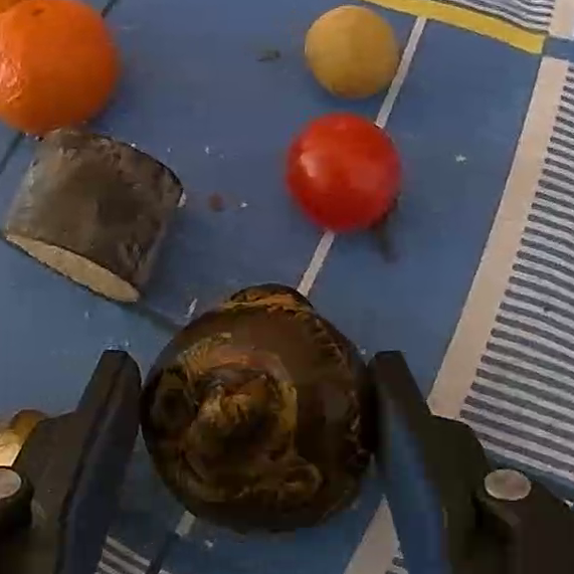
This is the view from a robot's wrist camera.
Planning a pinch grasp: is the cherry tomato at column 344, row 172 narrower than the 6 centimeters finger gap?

Yes.

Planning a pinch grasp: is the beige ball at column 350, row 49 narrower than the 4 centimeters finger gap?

Yes.

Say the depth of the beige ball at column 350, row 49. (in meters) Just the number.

0.15

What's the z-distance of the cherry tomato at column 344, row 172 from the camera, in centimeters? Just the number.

13

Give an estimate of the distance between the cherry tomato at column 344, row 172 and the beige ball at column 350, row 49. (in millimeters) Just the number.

36

